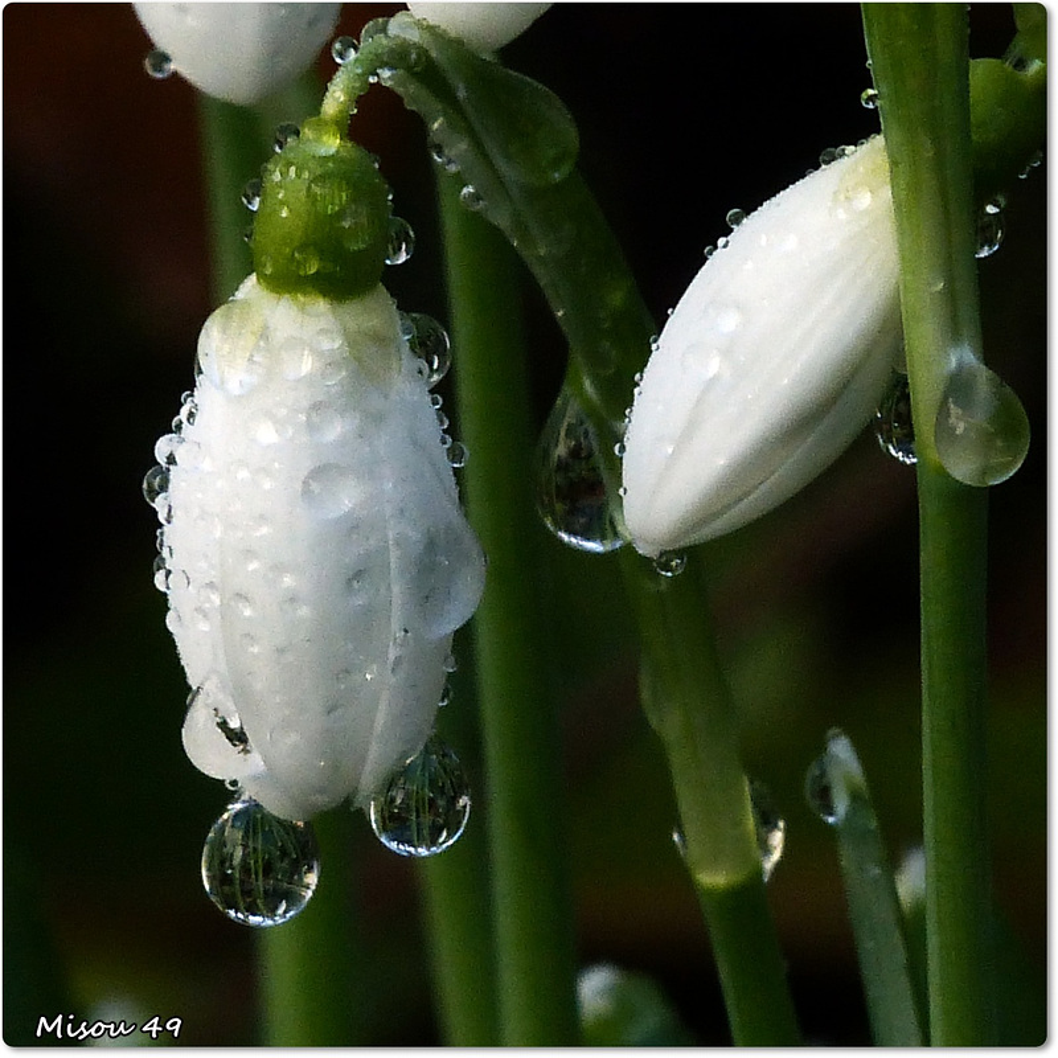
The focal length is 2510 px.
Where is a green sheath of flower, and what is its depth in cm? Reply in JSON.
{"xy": [322, 217], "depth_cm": 7.4}
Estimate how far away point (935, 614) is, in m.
0.073
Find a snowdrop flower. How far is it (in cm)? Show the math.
Location: (310, 509)
Edges: (304, 816), (310, 134)
Span in the image = √((310 − 304)² + (816 − 134)²) = 682 px
True span ≈ 2.0 cm
Depth = focal length × true span / span in the image = 2510 × 2.0 / 682 = 7.4 cm
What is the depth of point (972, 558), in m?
0.072
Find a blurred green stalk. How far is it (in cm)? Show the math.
Location: (512, 646)
Edges: (459, 183), (545, 1042)
Span in the image = √((545 − 459)² + (1042 − 183)²) = 863 px
True span ≈ 3.2 cm
Depth = focal length × true span / span in the image = 2510 × 3.2 / 863 = 9.3 cm
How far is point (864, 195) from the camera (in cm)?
7.5
